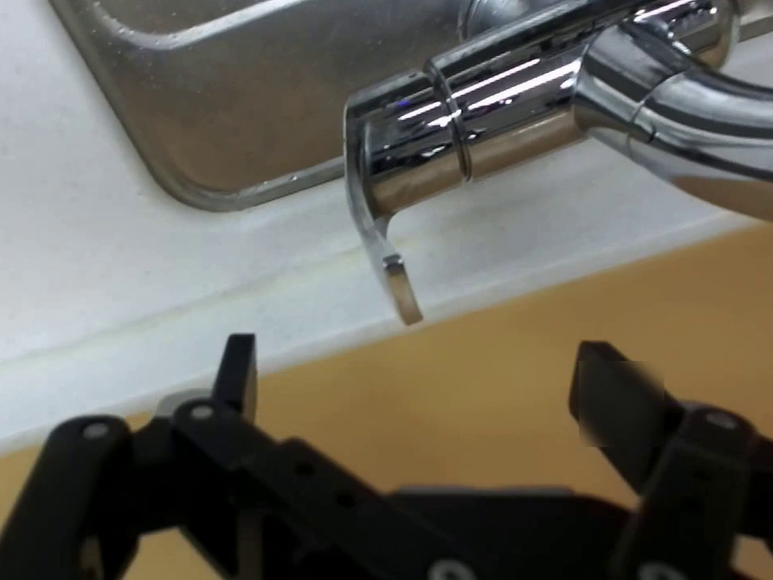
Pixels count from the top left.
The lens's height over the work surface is 25.2 cm.
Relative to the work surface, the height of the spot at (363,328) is 4.7 cm.
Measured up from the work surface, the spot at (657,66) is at 8.9 cm.
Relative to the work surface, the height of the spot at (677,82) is 10.0 cm.
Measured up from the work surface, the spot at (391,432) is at 9.9 cm.
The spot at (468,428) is 10.8 cm above the work surface.
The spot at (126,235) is 0.0 cm above the work surface.
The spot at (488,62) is 5.5 cm above the work surface.
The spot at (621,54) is 7.6 cm above the work surface.
